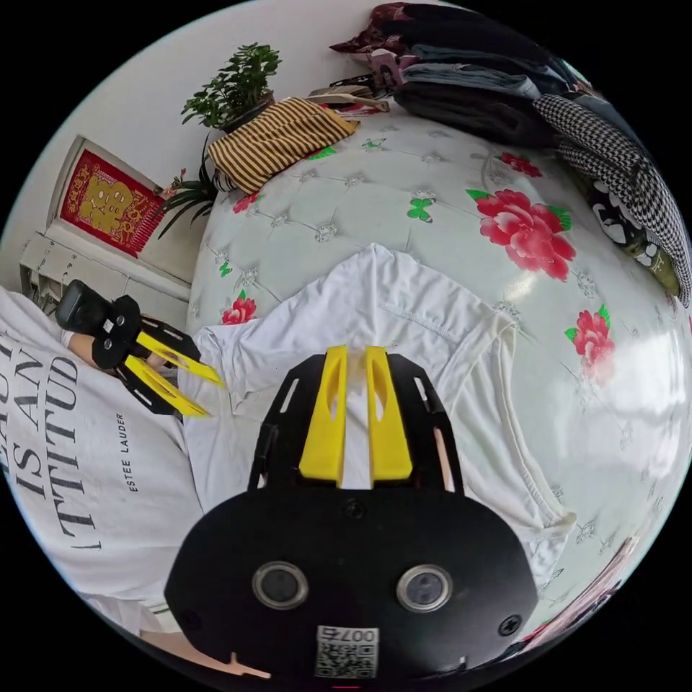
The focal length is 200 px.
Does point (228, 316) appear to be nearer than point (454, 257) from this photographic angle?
No

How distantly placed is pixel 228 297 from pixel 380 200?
0.849ft

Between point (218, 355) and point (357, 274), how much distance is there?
0.21 meters

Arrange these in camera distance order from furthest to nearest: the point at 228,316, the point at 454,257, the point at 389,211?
the point at 228,316, the point at 389,211, the point at 454,257

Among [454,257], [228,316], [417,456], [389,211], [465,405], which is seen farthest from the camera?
[228,316]

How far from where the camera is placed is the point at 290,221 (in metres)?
0.27

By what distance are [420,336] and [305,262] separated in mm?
166

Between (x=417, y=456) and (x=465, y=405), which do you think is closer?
(x=417, y=456)

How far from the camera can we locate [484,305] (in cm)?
15.7

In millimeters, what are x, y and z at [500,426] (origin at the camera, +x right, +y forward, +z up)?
(124, 130, -60)

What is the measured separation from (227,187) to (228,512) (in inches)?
25.86

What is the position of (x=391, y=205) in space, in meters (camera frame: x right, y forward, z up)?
(0.056, 0.215, 0.188)

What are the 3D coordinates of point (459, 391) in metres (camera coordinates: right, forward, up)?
(0.091, 0.147, -0.032)

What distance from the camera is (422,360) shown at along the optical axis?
16.3 cm

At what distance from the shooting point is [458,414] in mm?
144

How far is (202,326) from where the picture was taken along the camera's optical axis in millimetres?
279

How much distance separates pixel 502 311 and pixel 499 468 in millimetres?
137

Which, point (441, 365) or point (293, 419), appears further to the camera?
point (441, 365)

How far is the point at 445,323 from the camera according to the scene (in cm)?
16.4

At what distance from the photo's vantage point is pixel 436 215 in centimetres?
19.3

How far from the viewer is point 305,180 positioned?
11.35 inches

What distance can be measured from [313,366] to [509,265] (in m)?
0.21

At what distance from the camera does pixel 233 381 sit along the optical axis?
225mm
